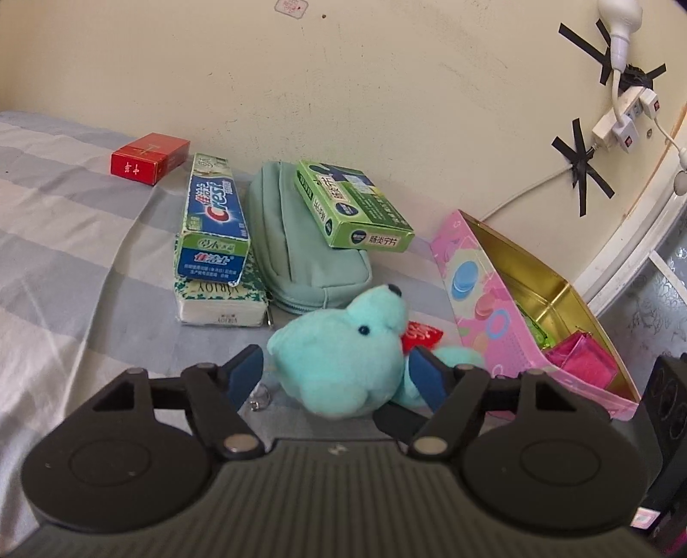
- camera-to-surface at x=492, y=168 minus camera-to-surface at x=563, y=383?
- By about 208 mm.
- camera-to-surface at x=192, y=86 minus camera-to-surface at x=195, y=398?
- By about 232 mm.
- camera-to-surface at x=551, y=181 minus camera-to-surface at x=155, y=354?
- By about 275 mm.
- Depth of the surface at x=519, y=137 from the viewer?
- I'd estimate 382 mm.
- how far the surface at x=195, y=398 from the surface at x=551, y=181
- That's roughly 568 mm.
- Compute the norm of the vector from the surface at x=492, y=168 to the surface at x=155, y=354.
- I get 468 mm.
